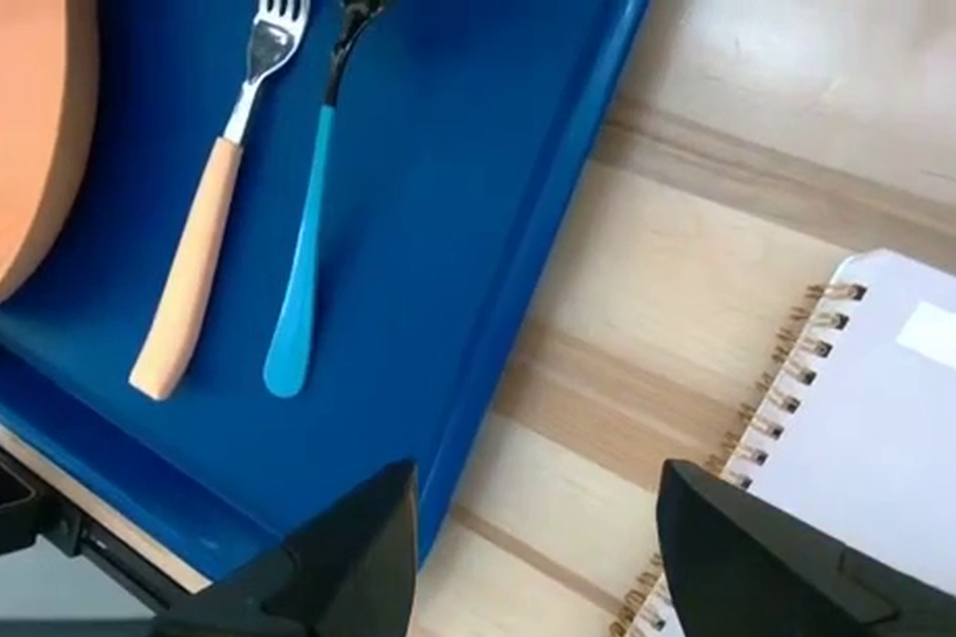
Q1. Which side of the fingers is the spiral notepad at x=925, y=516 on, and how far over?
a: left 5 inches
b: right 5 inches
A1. b

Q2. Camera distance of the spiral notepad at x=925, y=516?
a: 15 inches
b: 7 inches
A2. b

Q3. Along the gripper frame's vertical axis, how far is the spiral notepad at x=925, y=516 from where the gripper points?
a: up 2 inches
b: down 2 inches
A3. b

